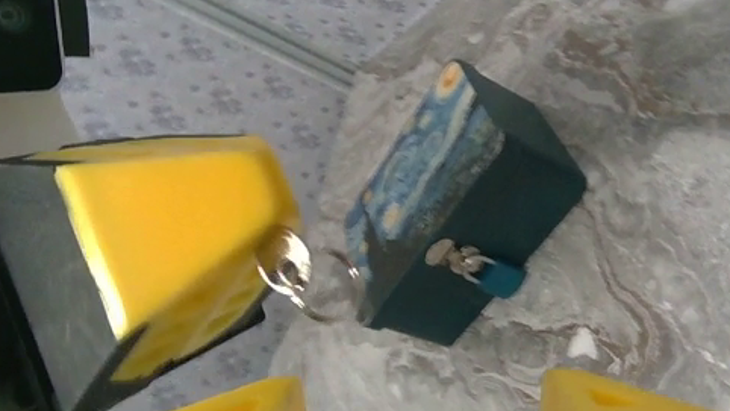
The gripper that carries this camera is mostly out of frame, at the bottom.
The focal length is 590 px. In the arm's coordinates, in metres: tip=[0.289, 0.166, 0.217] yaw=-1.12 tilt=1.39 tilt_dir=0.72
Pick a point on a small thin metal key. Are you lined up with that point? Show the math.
Small thin metal key: at (293, 264)
Where the gripper would land if it went straight down: below the picture
Error right in the picture ≈ -0.020 m
Error up in the picture ≈ 0.031 m
Picture right, in the arm's axes = (cos(yaw), sin(yaw)) = (cos(-1.12), sin(-1.12)) = (0.436, -0.900)
Picture up, in the arm's axes = (-sin(yaw), cos(yaw)) = (0.900, 0.436)
Move = error right × picture right + error up × picture up = -0.020 × (0.436, -0.900) + 0.031 × (0.900, 0.436) = (0.019, 0.032) m
Goal = tip + move = (0.289, 0.166) + (0.019, 0.032) = (0.308, 0.198) m
Length of the move = √(0.019² + 0.032²) = 0.037 m
Lined up (within 0.02 m)? 0.037 ≥ 0.02, so no
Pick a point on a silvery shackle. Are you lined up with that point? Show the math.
Silvery shackle: at (470, 266)
Where the gripper would land if it went straight down: below the picture
Error right in the picture ≈ -0.164 m
Error up in the picture ≈ 0.191 m
Picture right, in the arm's axes = (cos(yaw), sin(yaw)) = (cos(-1.12), sin(-1.12)) = (0.436, -0.900)
Picture up, in the arm's axes = (-sin(yaw), cos(yaw)) = (0.900, 0.436)
Move = error right × picture right + error up × picture up = -0.164 × (0.436, -0.900) + 0.191 × (0.900, 0.436) = (0.100, 0.231) m
Goal = tip + move = (0.289, 0.166) + (0.100, 0.231) = (0.389, 0.397) m
Length of the move = √(0.100² + 0.231²) = 0.252 m
Lined up (within 0.02 m)? 0.252 ≥ 0.02, so no
